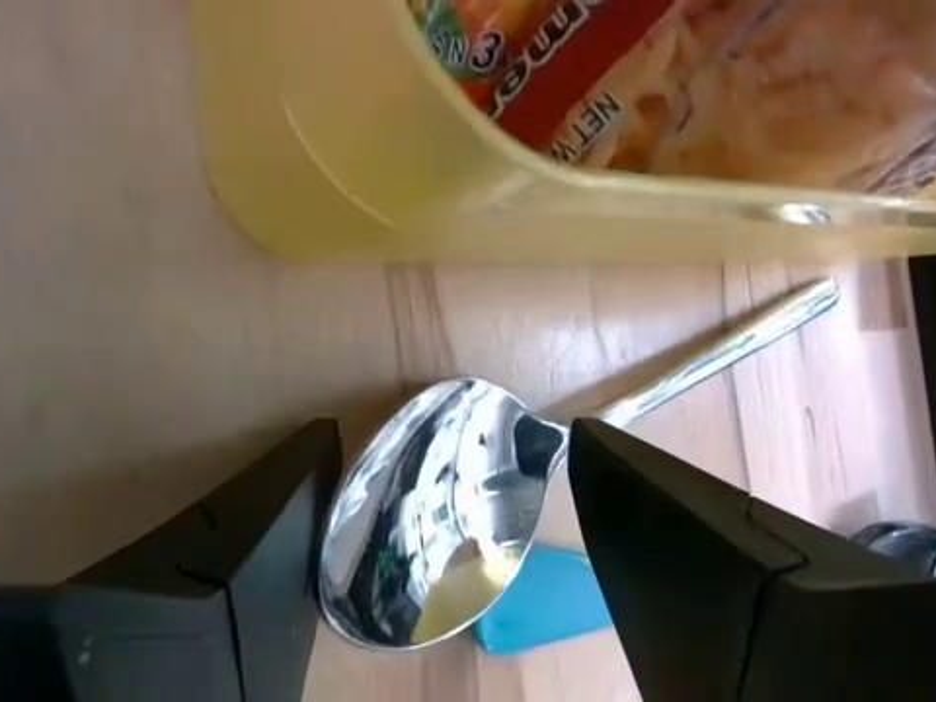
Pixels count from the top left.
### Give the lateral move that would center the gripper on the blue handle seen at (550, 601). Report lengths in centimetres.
right: 1.7

